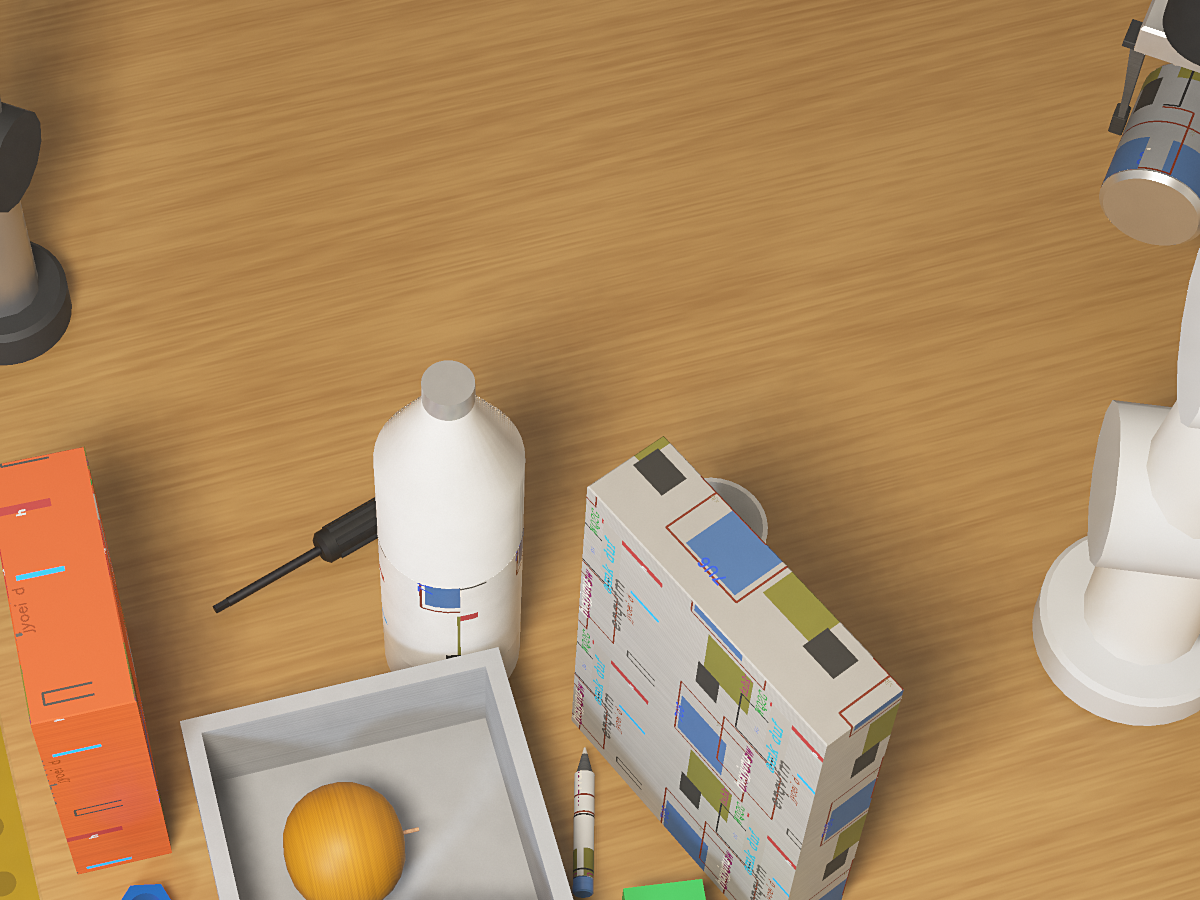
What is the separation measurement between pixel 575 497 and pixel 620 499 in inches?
13.41

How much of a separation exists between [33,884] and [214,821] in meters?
0.997

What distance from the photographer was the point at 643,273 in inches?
75.97

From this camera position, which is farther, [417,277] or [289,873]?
[417,277]

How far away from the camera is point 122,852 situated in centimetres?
166.2

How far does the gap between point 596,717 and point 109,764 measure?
312 millimetres

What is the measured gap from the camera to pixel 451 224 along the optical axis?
6.384ft

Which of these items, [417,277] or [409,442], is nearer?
[409,442]

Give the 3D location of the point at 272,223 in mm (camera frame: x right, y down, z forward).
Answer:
(-234, -162, 1940)

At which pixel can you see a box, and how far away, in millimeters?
[78, 662], 1515 millimeters

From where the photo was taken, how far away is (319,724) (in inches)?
66.08

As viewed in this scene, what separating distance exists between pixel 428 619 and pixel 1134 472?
43.1 centimetres

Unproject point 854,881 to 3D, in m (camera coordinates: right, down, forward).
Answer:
(0.159, 0.269, 1.690)

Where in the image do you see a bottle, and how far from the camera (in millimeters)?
(449, 524), 1548 millimeters

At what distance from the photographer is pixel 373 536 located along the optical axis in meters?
1.792

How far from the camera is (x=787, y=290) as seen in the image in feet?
6.321

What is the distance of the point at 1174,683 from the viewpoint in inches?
68.22

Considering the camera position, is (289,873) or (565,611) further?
(565,611)

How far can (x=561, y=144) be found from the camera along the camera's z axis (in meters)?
1.988
